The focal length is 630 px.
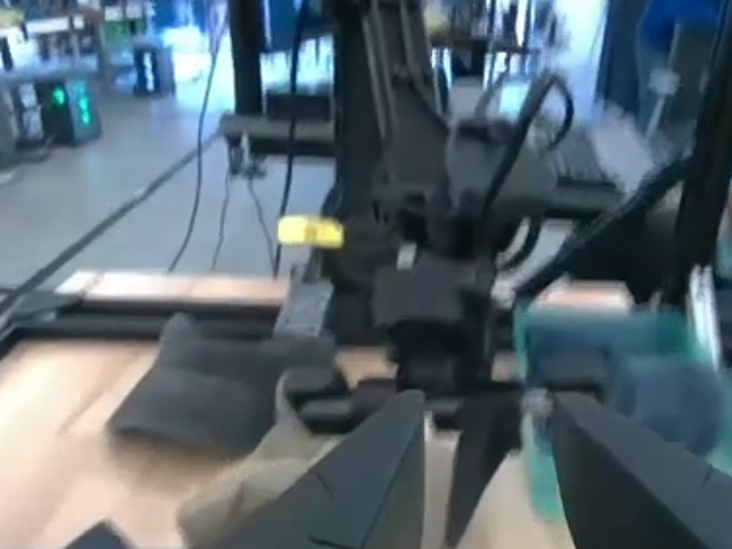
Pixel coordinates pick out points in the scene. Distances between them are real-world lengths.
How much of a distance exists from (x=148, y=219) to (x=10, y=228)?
0.67m

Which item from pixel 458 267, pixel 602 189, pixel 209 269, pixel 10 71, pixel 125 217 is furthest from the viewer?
pixel 10 71

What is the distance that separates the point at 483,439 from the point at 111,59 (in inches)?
215.53

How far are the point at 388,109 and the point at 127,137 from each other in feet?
16.67

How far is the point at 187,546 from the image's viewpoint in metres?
0.43

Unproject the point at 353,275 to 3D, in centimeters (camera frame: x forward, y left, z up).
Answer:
(70.3, 1.2, -0.2)

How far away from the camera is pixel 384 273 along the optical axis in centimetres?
34.0

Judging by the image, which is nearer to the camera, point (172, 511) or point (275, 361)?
point (172, 511)

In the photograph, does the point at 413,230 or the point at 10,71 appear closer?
the point at 413,230

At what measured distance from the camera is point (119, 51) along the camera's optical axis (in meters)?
5.10

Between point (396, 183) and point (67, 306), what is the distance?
50.4 centimetres

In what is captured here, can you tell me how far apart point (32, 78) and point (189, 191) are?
63.11 inches

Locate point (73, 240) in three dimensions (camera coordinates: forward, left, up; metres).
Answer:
(3.247, 1.438, 0.165)

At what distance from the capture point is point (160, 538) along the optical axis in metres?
0.46

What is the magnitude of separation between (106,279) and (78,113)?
4405mm

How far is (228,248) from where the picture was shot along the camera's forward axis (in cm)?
311.3

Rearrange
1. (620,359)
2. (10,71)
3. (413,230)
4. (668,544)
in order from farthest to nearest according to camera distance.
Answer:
1. (10,71)
2. (620,359)
3. (413,230)
4. (668,544)

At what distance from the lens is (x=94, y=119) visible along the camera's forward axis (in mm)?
4902

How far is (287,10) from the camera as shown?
1.03m

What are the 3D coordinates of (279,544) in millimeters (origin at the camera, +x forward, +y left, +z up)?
(58, 8, -25)

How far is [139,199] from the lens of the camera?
3717 mm

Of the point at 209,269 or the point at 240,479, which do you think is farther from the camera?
the point at 209,269

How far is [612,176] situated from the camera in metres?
1.05
